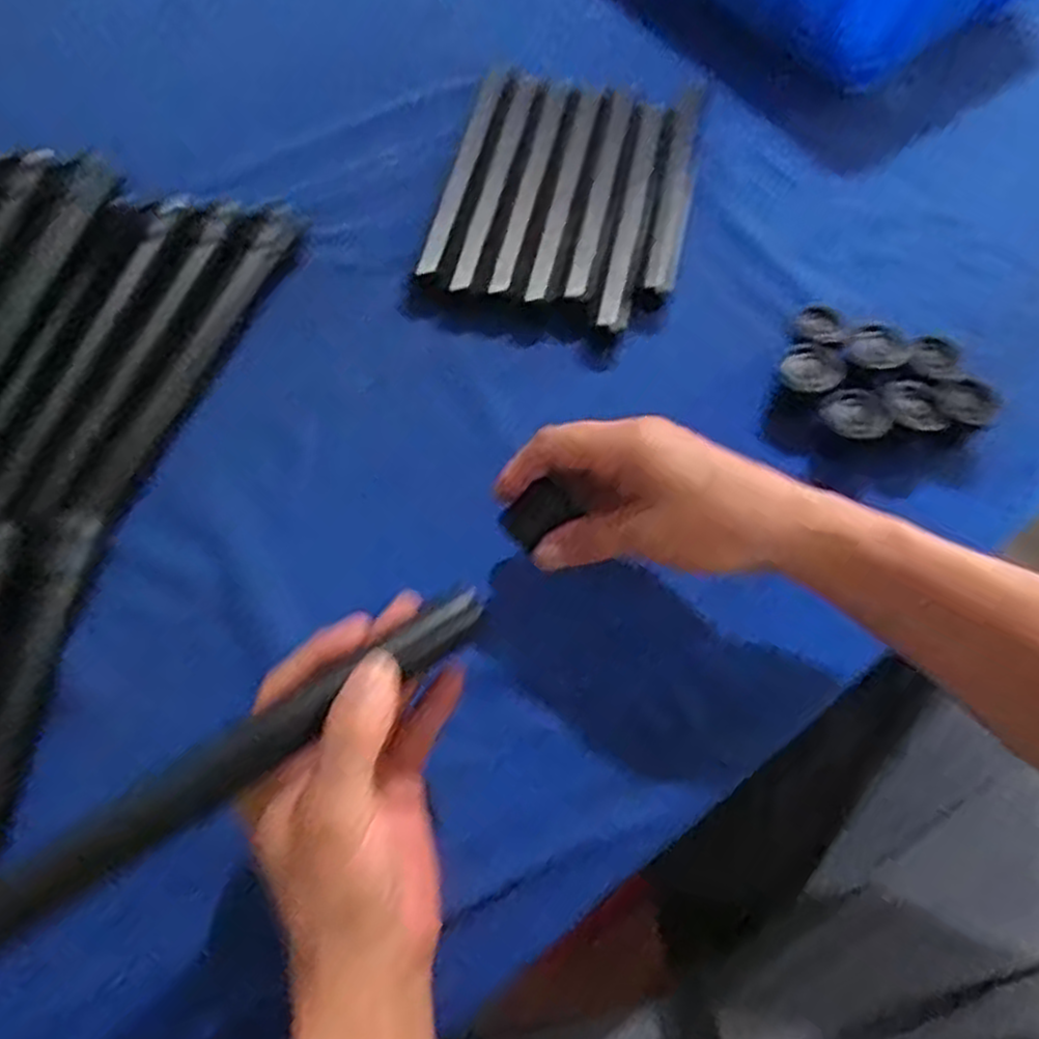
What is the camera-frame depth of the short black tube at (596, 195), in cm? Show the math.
Opposite edges: (623, 93), (575, 298)
Physical size parallel to the image plane ≈ 14.9 cm
Apparent size = sqrt((623 - 575)^2 + (298 - 93)^2) = 211 px
Focal length ≈ 820 px
Depth = focal length * physical size / apparent size = 820 * 14.9 / 211 = 57.9 cm
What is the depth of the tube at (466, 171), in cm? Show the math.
Opposite edges: (502, 68), (420, 278)
Physical size parallel to the image plane ≈ 16.2 cm
Apparent size = sqrt((502 - 420)^2 + (278 - 68)^2) = 225 px
Depth = focal length * physical size / apparent size = 820 * 16.2 / 225 = 59.0 cm
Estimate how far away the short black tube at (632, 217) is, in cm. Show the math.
Opposite edges: (653, 104), (609, 330)
Physical size parallel to the image plane ≈ 16.1 cm
Apparent size = sqrt((653 - 609)^2 + (330 - 104)^2) = 230 px
Depth = focal length * physical size / apparent size = 820 * 16.1 / 230 = 57.4 cm
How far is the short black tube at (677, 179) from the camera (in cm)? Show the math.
Opposite edges: (692, 86), (656, 297)
Physical size parallel to the image plane ≈ 15.7 cm
Apparent size = sqrt((692 - 656)^2 + (297 - 86)^2) = 214 px
Depth = focal length * physical size / apparent size = 820 * 15.7 / 214 = 60.2 cm
